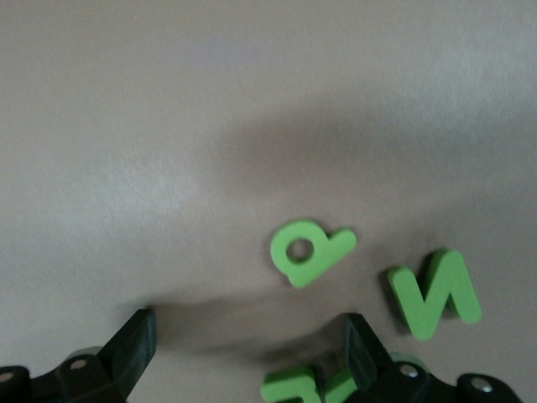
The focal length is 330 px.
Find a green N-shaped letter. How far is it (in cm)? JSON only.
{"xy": [448, 283], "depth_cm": 13.2}
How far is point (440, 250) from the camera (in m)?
0.136
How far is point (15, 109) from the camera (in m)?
0.136
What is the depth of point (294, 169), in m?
0.136
